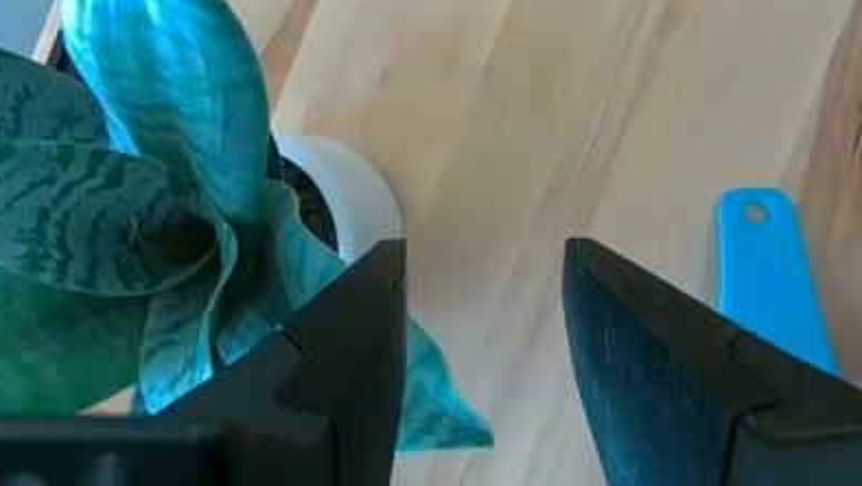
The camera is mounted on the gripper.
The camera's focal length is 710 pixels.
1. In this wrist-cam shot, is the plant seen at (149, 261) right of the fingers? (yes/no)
No.
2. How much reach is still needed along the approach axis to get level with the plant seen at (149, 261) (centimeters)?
About 9.1 cm.
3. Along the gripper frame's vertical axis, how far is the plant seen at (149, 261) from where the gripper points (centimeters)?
4.8 cm down.
